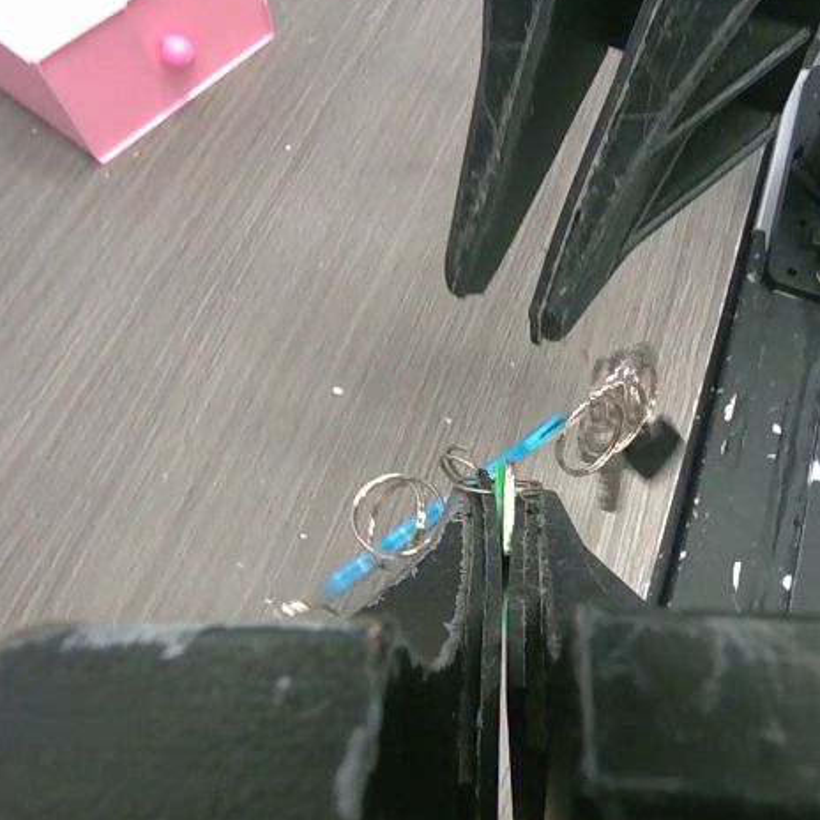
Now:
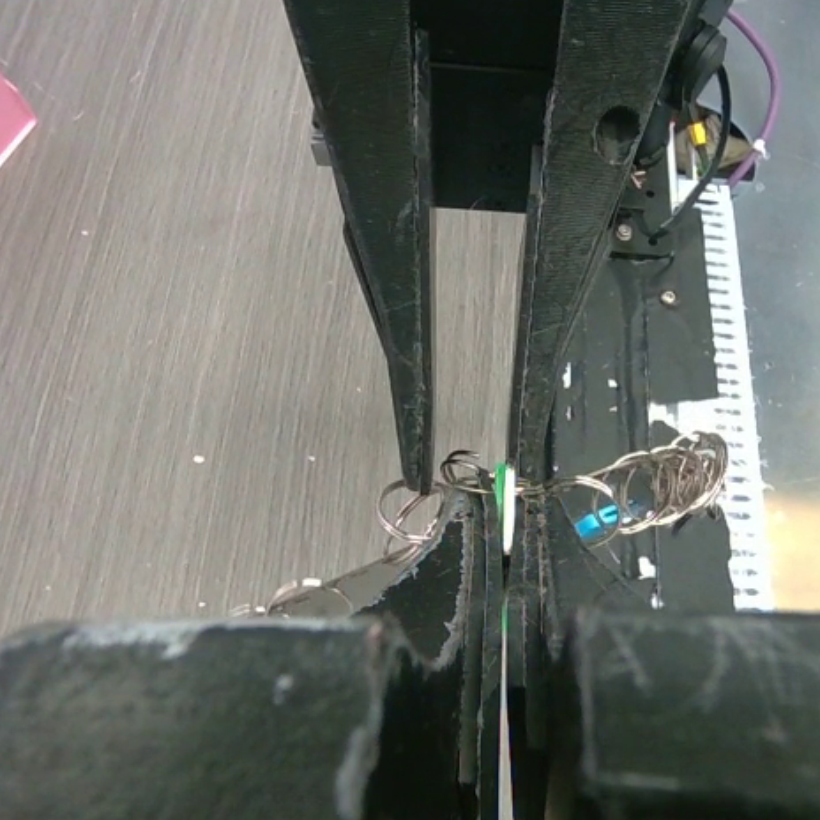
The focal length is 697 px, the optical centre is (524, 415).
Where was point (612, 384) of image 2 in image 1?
[776, 429]
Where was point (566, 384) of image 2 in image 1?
[727, 416]
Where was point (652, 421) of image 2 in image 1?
[812, 480]
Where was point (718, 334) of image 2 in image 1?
out of view
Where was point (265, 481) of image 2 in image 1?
[397, 430]
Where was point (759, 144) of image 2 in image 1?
out of view
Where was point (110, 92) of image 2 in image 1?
[346, 24]
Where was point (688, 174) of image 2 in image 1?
out of view
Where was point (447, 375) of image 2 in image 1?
[605, 374]
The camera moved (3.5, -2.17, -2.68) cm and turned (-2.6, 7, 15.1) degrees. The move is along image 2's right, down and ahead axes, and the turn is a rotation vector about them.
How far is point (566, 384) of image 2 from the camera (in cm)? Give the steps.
In image 1: (727, 416)
Lens distortion: small
Without the rotation = (727, 416) rotated by (2.6, -7, -15.1) degrees = (628, 344)
Shift in x = 628 - 566 = 62 px
Pixels from centre = 628 - 524 = 104 px
Depth = (focal length * move right - pixels from centre * move ahead) / shift = (697 * 3.5 - 104 * (-2.68)) / 62 = (2439.5 - (-278.72)) / 62 = 2718.22 / 62 = 43.8 cm
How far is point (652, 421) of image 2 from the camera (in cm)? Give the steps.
In image 1: (812, 480)
Lens distortion: small
Without the rotation = (812, 480) rotated by (2.6, -7, -15.1) degrees = (720, 383)
Shift in x = 720 - 652 = 68 px
Pixels from centre = 720 - 524 = 196 px
Depth = (focal length * move right - pixels from centre * move ahead) / shift = (697 * 3.5 - 196 * (-2.68)) / 68 = (2439.5 - (-525.28)) / 68 = 2964.78 / 68 = 43.6 cm
